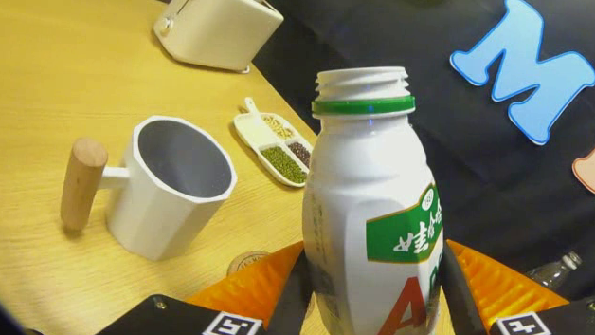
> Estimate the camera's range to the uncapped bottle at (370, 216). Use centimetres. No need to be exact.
10
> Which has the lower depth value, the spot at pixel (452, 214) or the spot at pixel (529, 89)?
spot at pixel (529, 89)
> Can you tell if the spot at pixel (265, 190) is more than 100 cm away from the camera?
no
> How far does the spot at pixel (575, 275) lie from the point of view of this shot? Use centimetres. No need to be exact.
59
